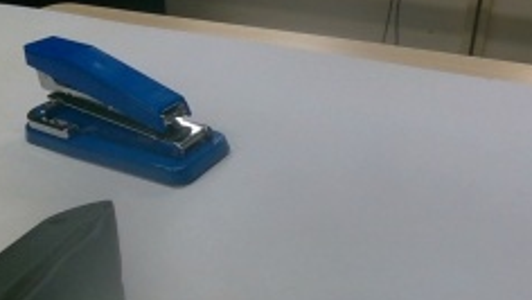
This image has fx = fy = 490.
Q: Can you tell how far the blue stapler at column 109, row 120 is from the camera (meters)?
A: ~0.29 m
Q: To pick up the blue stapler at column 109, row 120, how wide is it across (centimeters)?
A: ~6 cm
